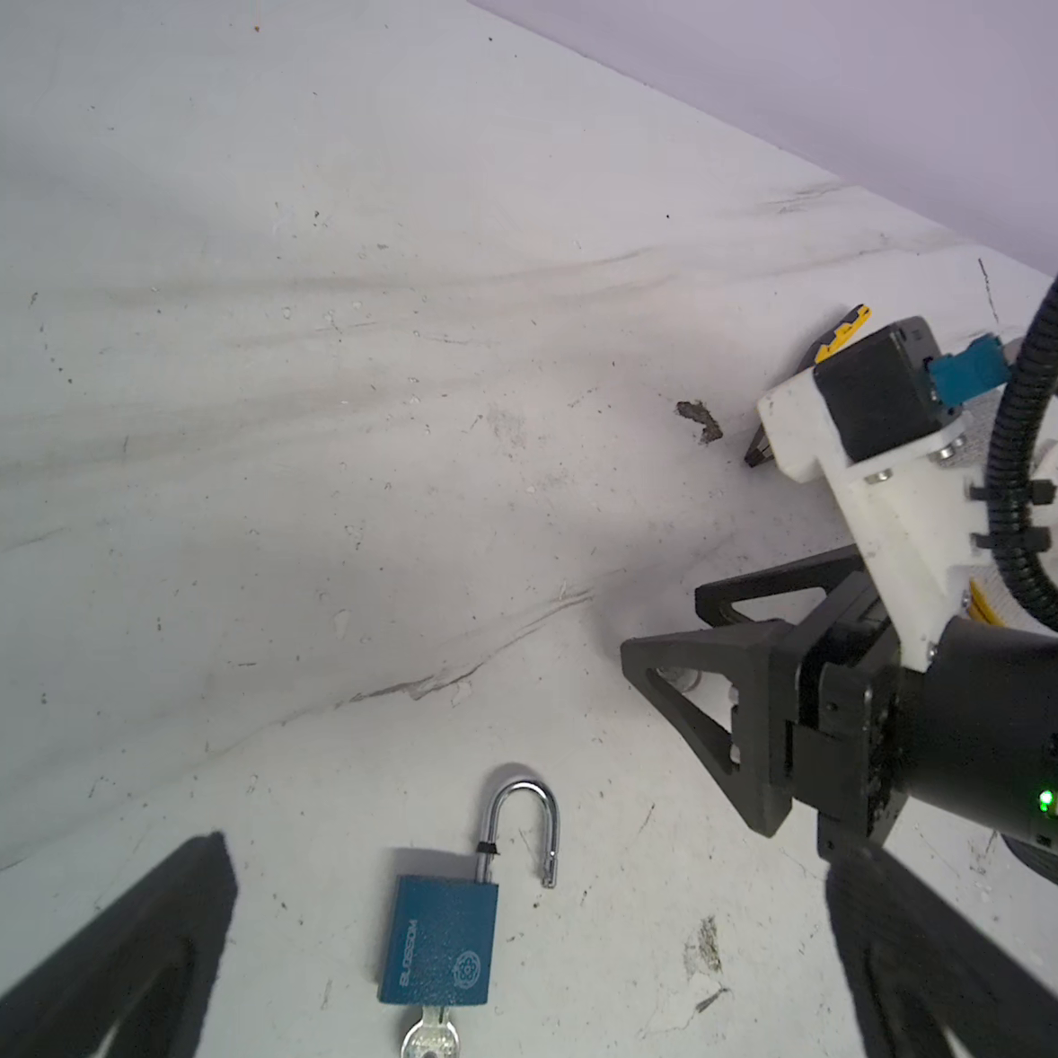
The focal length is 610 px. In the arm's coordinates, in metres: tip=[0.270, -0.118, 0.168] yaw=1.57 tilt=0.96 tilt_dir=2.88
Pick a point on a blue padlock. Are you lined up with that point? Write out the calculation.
Blue padlock: pixel (438, 937)
Going straight down, the gripper lands at: (387, 862)
Offset right in the image ≈ 0.017 m
Offset up in the image ≈ -0.021 m
Image right, in the arm's axes = (cos(yaw), sin(yaw)) = (cos(1.57), sin(1.57)) = (0.001, 1.000)
Image up, in the arm's axes = (-sin(yaw), cos(yaw)) = (-1.000, 0.001)
Move = offset right × image right + offset up × image up = 0.017 × (0.001, 1.000) + (-0.021) × (-1.000, 0.001) = (0.021, 0.017) m
Goal = tip + move = (0.270, -0.118) + (0.021, 0.017) = (0.291, -0.101) m
Length of the move = √(0.021² + 0.017²) = 0.027 m
Lined up (within 0.02 m)? 0.027 ≥ 0.02, so no
